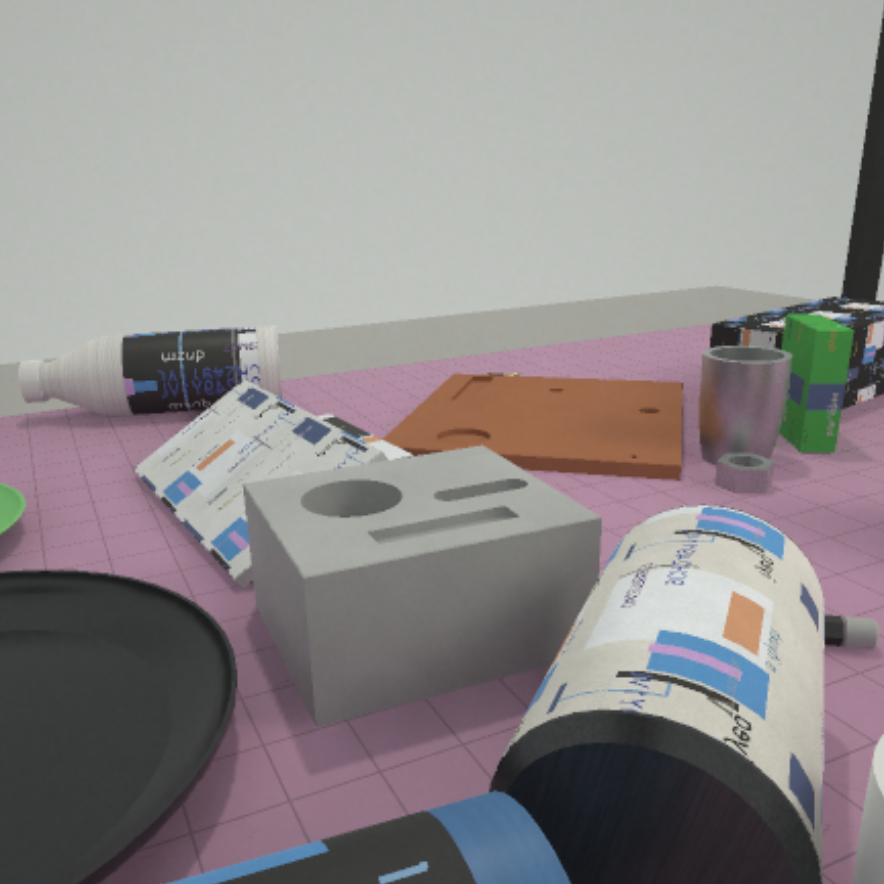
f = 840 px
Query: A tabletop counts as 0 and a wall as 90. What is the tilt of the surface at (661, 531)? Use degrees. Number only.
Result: 25
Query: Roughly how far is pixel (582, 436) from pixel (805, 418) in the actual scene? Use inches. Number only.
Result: 5.0
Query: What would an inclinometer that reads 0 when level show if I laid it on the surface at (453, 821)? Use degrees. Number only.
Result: 19
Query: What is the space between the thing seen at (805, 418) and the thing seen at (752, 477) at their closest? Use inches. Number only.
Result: 2.2
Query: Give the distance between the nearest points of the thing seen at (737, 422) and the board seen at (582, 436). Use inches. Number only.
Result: 0.4
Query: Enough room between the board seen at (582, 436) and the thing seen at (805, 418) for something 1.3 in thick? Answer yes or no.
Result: yes
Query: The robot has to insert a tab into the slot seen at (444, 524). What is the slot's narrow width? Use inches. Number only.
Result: 0.4
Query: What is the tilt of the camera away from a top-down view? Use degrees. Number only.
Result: 72
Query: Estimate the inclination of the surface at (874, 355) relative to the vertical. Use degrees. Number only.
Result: 0
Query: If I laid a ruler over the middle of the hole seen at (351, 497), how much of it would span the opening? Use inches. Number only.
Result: 1.5
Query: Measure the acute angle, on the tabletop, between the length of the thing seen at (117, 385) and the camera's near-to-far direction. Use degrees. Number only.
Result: 79
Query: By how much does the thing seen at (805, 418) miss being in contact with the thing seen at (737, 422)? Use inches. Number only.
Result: 0.7
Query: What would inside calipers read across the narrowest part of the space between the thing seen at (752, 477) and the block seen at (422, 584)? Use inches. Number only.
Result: 6.0
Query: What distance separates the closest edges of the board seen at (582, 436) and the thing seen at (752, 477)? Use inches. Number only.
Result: 0.7
